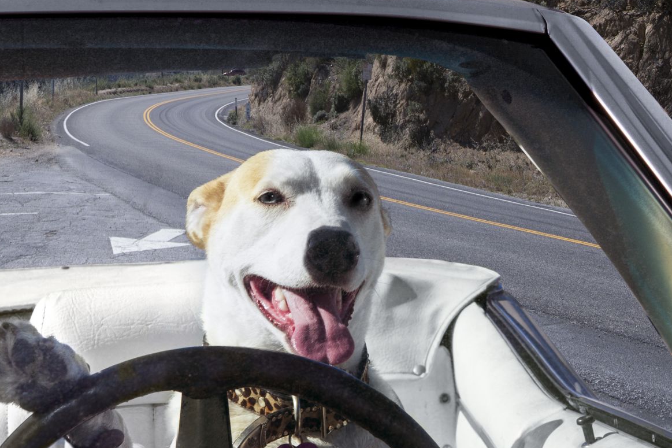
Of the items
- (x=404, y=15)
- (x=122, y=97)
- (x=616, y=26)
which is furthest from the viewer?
(x=616, y=26)

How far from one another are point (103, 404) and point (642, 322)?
70cm

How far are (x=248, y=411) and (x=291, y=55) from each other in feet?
1.61

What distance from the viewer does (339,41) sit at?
37.8 inches

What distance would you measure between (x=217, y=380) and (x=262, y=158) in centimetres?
32

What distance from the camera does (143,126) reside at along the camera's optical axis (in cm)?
117

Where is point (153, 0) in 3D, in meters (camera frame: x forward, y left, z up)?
(0.87, 0.20, 0.24)

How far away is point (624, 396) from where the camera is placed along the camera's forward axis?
1.26 metres

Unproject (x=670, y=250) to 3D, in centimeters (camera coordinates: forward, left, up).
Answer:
(92, -37, -3)

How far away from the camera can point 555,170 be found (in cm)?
104

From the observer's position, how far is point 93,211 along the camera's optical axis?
1.16 m

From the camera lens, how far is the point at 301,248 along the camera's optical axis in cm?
108

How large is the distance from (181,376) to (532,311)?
0.66 meters

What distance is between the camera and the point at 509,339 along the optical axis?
134 centimetres

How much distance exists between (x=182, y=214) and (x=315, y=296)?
0.22 metres

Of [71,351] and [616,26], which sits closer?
[71,351]

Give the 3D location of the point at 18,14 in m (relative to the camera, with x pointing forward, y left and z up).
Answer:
(0.84, 0.34, 0.22)

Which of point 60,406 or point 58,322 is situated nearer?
point 60,406

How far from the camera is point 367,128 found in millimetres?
1088

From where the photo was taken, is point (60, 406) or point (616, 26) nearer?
point (60, 406)

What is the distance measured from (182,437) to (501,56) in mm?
609

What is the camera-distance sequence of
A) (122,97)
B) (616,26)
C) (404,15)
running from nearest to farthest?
1. (404,15)
2. (122,97)
3. (616,26)

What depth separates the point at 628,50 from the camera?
7399 mm
